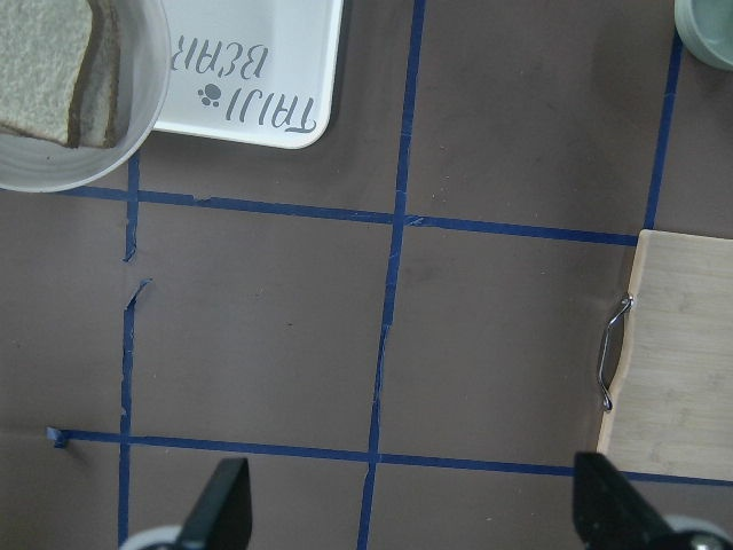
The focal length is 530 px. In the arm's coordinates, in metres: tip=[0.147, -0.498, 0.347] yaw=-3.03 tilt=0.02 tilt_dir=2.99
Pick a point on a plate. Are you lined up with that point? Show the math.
Plate: pixel (253, 62)
Where the gripper would land: (375, 300)
Gap right in the image ≈ -0.104 m
Gap up in the image ≈ 0.217 m
Image right, in the arm's axes = (cos(yaw), sin(yaw)) = (cos(-3.03), sin(-3.03)) = (-0.994, -0.111)
Image up, in the arm's axes = (-sin(yaw), cos(yaw)) = (0.111, -0.994)
Move = gap right × image right + gap up × image up = -0.104 × (-0.994, -0.111) + 0.217 × (0.111, -0.994) = (0.127, -0.204) m
New position = tip + move = (0.147, -0.498) + (0.127, -0.204) = (0.274, -0.702) m
Length of the move = √(0.127² + (-0.204)²) = 0.240 m
Lined up (within 0.02 m)? 0.240 ≥ 0.02, so no
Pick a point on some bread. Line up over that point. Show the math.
Bread: pixel (47, 34)
Where the gripper would land: (375, 300)
Gap right in the image ≈ -0.202 m
Gap up in the image ≈ 0.192 m
Image right, in the arm's axes = (cos(yaw), sin(yaw)) = (cos(-3.03), sin(-3.03)) = (-0.994, -0.111)
Image up, in the arm's axes = (-sin(yaw), cos(yaw)) = (0.111, -0.994)
Move = gap right × image right + gap up × image up = -0.202 × (-0.994, -0.111) + 0.192 × (0.111, -0.994) = (0.222, -0.168) m
New position = tip + move = (0.147, -0.498) + (0.222, -0.168) = (0.369, -0.666) m
Length of the move = √(0.222² + (-0.168)²) = 0.278 m
Lined up before the move (within 0.02 m)? 0.278 ≥ 0.02, so no
